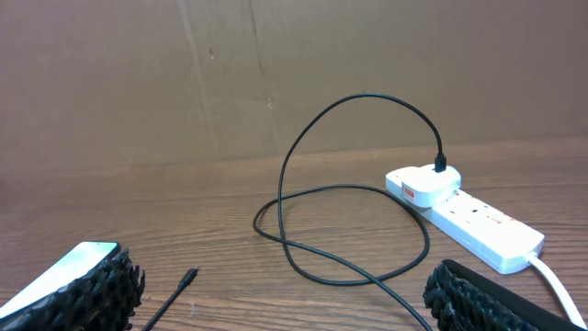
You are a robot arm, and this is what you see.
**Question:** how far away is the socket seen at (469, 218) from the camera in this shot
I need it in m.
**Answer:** 0.342 metres

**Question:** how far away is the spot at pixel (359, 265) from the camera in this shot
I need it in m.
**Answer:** 0.339 metres

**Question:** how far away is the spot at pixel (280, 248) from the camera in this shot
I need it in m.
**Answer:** 0.383 metres

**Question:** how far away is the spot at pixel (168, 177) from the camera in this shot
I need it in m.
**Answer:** 0.641 metres

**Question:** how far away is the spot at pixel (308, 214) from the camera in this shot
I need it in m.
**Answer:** 0.442 metres

